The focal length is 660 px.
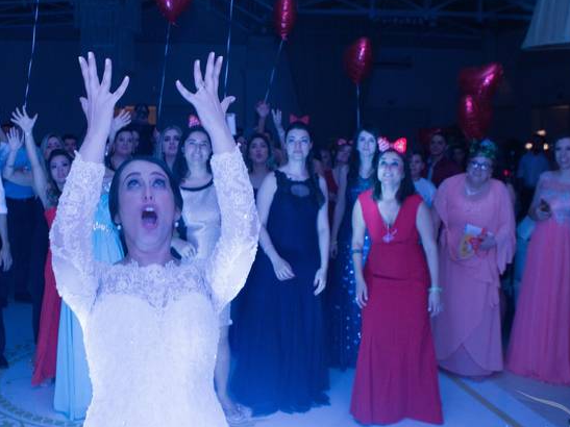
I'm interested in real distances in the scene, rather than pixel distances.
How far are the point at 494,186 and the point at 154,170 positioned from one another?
353 centimetres

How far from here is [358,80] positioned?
833 cm

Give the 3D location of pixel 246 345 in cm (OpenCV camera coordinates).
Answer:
(-23, 78, 393)

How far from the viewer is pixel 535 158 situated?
980 cm

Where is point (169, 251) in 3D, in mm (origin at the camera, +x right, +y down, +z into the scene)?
(-303, 99, 1700)

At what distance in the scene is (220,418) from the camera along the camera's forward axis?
5.26 ft

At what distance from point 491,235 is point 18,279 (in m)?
4.25

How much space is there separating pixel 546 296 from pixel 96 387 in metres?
3.80

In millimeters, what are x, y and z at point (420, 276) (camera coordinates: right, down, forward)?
(760, 356, 3852)

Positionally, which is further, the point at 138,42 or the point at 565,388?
the point at 138,42

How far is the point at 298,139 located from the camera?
12.6 ft

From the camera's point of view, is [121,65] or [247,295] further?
[121,65]

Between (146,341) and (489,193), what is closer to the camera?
(146,341)

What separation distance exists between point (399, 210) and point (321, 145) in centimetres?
1062

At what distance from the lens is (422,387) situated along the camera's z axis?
151 inches

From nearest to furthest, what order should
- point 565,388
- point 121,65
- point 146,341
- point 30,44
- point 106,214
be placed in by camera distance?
1. point 146,341
2. point 106,214
3. point 565,388
4. point 121,65
5. point 30,44

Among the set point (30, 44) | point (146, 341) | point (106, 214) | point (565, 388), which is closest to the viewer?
point (146, 341)

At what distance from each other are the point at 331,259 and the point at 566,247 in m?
1.55

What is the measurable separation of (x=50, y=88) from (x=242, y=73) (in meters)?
4.34

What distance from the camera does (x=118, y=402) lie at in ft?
4.90

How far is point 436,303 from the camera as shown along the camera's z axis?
382 centimetres

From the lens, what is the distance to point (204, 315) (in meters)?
1.57

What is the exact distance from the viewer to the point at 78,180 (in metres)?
1.50
